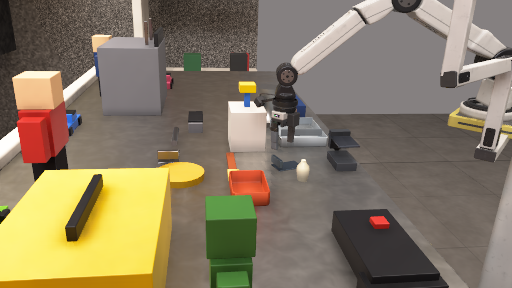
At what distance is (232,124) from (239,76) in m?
1.184

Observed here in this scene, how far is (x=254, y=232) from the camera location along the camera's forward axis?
1.711 feet

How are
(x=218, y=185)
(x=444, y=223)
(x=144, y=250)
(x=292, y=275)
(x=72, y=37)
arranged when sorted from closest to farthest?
(x=144, y=250) < (x=292, y=275) < (x=218, y=185) < (x=444, y=223) < (x=72, y=37)

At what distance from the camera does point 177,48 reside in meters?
3.337

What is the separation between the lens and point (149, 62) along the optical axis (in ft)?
5.232

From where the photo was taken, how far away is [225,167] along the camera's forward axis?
1219 millimetres

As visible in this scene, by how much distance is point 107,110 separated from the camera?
64.50 inches

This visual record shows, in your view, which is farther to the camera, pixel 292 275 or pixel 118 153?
pixel 118 153

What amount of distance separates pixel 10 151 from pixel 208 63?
232.6 centimetres

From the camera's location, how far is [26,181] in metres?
1.095

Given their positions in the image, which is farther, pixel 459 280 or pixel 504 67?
pixel 504 67

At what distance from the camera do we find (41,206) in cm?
69.9

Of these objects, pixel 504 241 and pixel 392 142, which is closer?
pixel 504 241

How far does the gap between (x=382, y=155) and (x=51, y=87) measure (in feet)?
10.241

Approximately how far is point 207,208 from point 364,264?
0.341m

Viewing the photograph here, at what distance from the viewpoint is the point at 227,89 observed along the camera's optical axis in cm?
212.5

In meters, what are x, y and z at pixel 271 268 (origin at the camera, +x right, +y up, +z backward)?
(0.029, -0.231, -0.790)

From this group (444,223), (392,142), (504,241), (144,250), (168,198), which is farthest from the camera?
(392,142)

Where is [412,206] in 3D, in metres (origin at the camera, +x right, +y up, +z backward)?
(1.031, -0.412, -2.802)

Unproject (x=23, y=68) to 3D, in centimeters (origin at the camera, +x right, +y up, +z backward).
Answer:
(-177.5, 57.6, -324.7)

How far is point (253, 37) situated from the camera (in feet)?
11.090

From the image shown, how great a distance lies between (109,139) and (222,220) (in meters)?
1.003

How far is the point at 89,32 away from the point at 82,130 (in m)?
2.020
